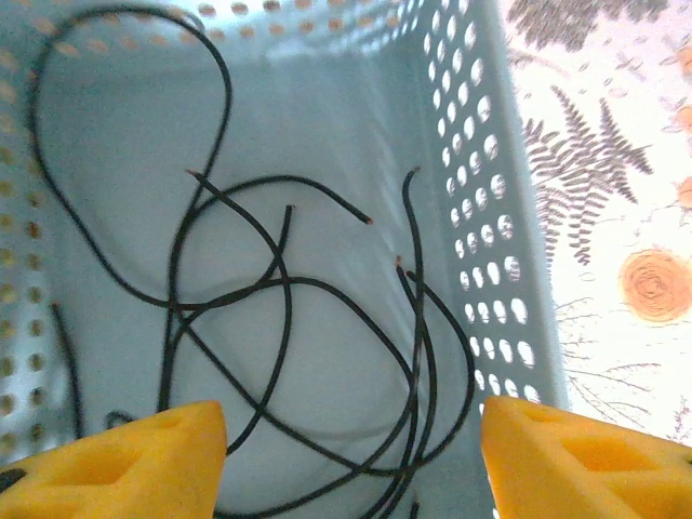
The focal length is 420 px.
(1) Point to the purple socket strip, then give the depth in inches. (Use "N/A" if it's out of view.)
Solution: N/A
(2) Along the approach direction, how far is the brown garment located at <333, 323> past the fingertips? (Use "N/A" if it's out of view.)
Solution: N/A
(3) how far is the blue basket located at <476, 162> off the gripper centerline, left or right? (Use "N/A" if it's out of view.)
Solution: 1.9in to the right, approximately.
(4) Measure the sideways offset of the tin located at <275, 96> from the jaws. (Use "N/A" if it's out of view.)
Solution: N/A
